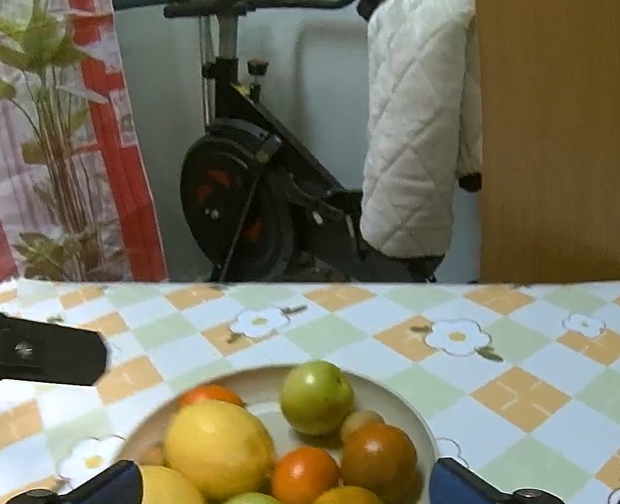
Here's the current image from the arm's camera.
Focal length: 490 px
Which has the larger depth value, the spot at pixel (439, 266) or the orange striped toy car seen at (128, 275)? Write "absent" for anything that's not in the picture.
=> absent
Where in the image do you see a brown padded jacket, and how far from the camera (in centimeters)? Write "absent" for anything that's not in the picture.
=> absent
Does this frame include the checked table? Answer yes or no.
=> Yes.
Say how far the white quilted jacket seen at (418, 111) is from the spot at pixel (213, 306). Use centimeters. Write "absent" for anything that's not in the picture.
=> It comes to 45.8 centimeters.
